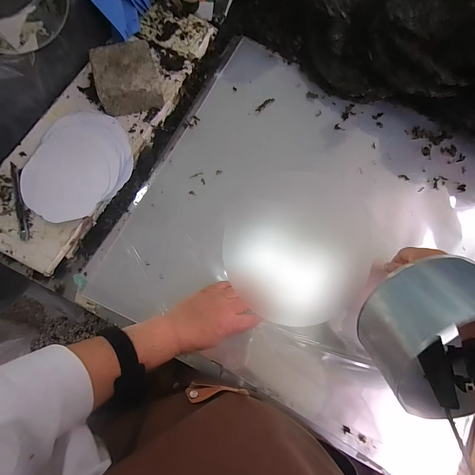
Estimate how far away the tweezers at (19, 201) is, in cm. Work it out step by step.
Edge pixels: (13, 163), (26, 241)
True size across the line of sight ≈ 12.3 cm
Apparent size = √((26 - 13)² + (241 - 163)²) = 79 px
Focal length ≈ 270 px
Depth = focal length × true size / apparent size = 270 × 12.3 / 79 = 42.0 cm
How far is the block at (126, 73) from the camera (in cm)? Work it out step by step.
Edge pixels: (121, 43), (135, 113)
True size across the line of sight ≈ 12.3 cm
Apparent size = √((135 - 121)² + (113 - 43)²) = 71 px
Depth = focal length × true size / apparent size = 270 × 12.3 / 71 = 46.8 cm
